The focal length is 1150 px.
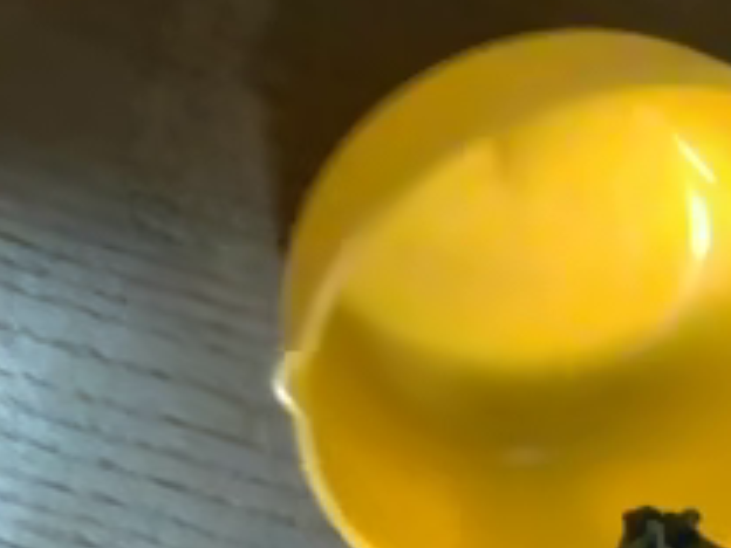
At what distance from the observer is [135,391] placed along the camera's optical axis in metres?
0.146

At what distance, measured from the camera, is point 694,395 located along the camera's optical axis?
15.1 cm

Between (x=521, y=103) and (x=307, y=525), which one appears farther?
(x=307, y=525)

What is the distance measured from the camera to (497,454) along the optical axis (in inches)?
5.91

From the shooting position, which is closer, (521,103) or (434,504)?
(521,103)

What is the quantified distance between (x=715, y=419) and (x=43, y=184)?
0.279 ft

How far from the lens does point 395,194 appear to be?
11.1 cm

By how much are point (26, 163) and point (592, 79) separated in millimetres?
66

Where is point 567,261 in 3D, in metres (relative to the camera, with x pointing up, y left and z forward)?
(0.002, -0.024, 0.150)

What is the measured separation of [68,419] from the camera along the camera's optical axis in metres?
0.145

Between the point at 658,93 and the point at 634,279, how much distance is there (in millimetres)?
46

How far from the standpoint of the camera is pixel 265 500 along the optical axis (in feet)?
0.507

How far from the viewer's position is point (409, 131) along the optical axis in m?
0.118

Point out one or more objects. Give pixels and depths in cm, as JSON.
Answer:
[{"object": "yellow scoop", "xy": [609, 324], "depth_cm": 15.4}]

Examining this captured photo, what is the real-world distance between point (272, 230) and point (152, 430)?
31 mm

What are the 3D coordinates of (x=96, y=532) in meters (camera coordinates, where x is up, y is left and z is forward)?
(-0.034, 0.036, 0.151)

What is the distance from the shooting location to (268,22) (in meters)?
0.136
